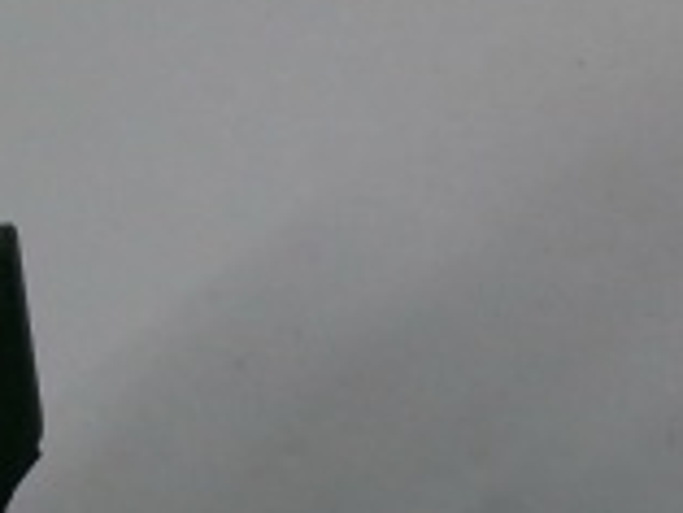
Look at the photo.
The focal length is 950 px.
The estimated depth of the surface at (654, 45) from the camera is 16.7 cm.
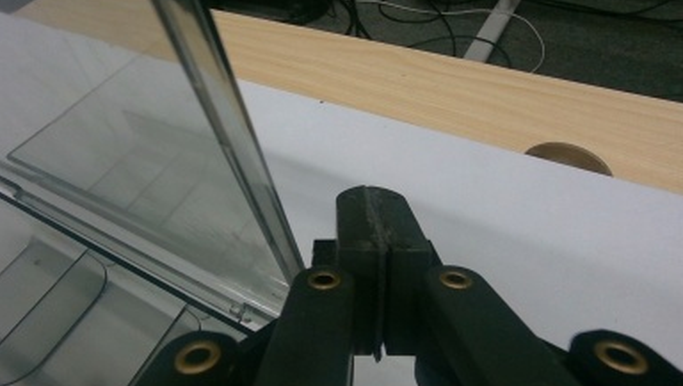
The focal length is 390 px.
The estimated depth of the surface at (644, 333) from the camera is 15.1 cm.
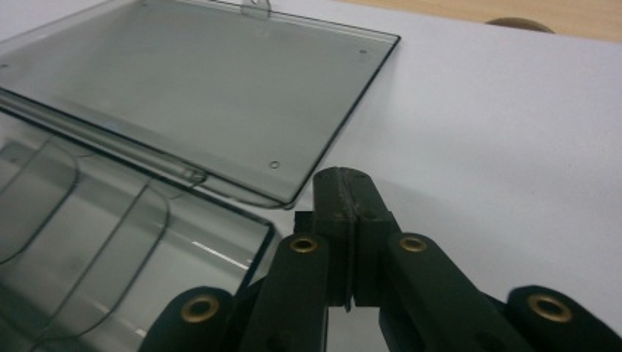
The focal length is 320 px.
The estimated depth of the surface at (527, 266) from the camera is 11.6 cm.
